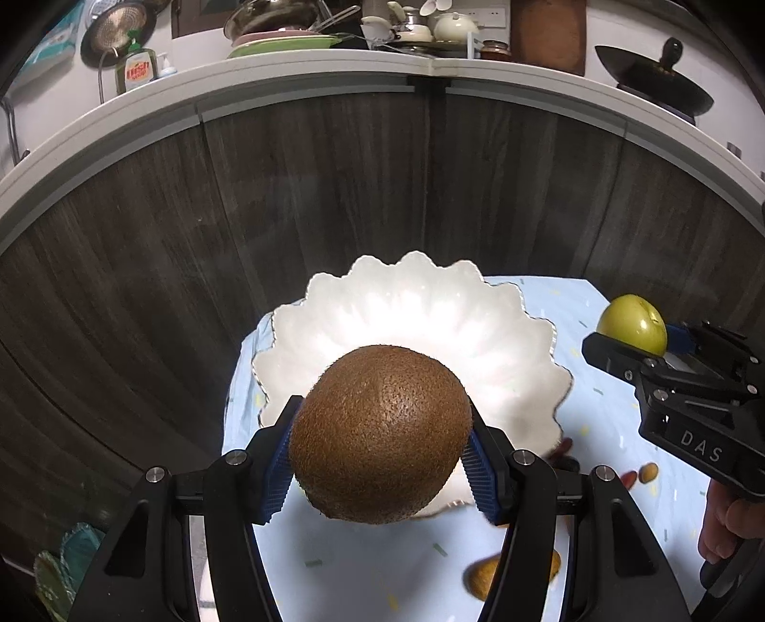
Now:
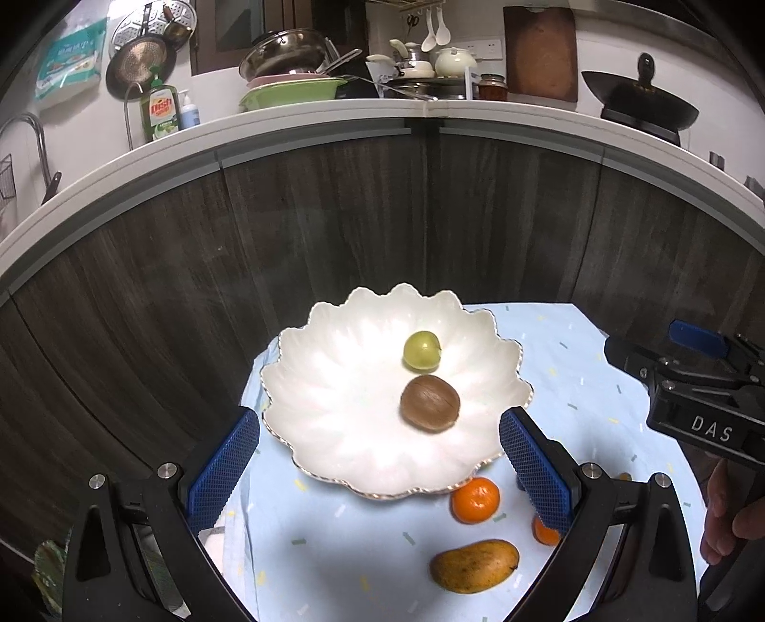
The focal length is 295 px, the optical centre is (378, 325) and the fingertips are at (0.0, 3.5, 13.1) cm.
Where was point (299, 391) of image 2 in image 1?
[297, 380]
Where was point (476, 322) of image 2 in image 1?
[500, 297]
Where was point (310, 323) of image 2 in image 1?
[308, 298]
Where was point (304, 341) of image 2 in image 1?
[302, 320]
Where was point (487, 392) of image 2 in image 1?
[516, 377]
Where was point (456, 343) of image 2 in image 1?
[477, 319]
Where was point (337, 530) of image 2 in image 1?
[355, 547]
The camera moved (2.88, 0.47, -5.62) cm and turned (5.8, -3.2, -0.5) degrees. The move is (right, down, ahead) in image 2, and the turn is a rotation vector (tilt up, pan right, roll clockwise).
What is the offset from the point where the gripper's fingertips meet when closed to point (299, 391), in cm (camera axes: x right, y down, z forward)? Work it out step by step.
Match in image 1: (297, 380)
Lens distortion: small
With the camera's turn undone = (297, 380) rotated by (-5.8, 3.2, 0.5) degrees = (312, 410)
Parallax in y = 410 - 391 = 19 px
Pixels from centre = 410 - 325 = 85 px
Depth = (focal length × move down - pixels from centre × move ahead) / parallax = (295 × 0.47 - 85 × (-5.62)) / 19 = (138.65 - (-477.7)) / 19 = 616.35 / 19 = 32.4 cm
Right of the camera ≈ -9.2 cm
Down from the camera ≈ 7.6 cm
From the fingertips = (right, down, depth) - fingertips = (-9.2, 7.6, 32.4) - (0.0, 3.5, 13.1) = (-9.2, 4.1, 19.3) cm
If I closed now, would that point be between the fingertips? no
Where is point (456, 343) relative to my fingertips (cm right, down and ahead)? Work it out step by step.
Match in image 1: (477, 319)
Lens distortion: small
With the camera's turn undone = (477, 319) rotated by (-5.8, 3.2, 0.5) degrees = (496, 350)
Parallax in x = 496 - 456 = 40 px
Pixels from centre = 496 - 378 = 118 px
Depth = (focal length × move right - pixels from centre × move ahead) / parallax = (295 × 2.88 - 118 × (-5.62)) / 40 = (849.6 - (-663.16)) / 40 = 1512.76 / 40 = 37.8 cm
Right of the camera ≈ 10.3 cm
Down from the camera ≈ 2.4 cm
From the fingertips = (right, down, depth) - fingertips = (10.3, 2.4, 37.8) - (0.0, 3.5, 13.1) = (10.3, -1.1, 24.7) cm
If I closed now, would that point be between the fingertips? no
